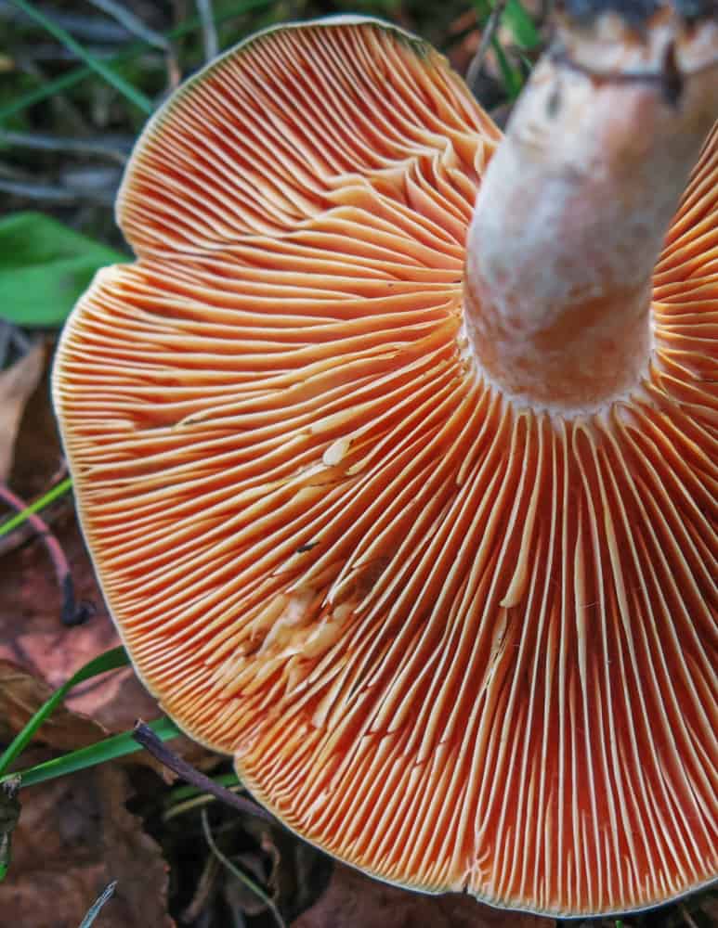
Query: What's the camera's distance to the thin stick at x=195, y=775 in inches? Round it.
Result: 8 inches
